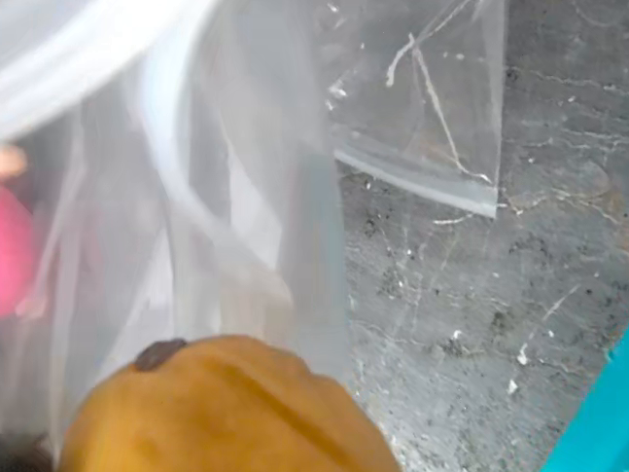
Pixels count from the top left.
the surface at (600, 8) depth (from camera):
28.2 cm
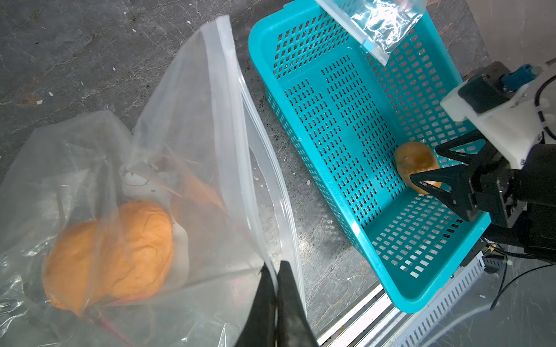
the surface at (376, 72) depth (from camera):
34.8 cm
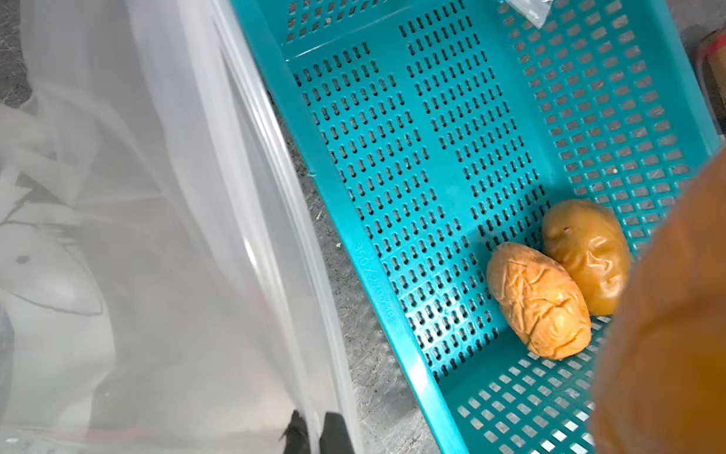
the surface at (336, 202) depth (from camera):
19.5 cm
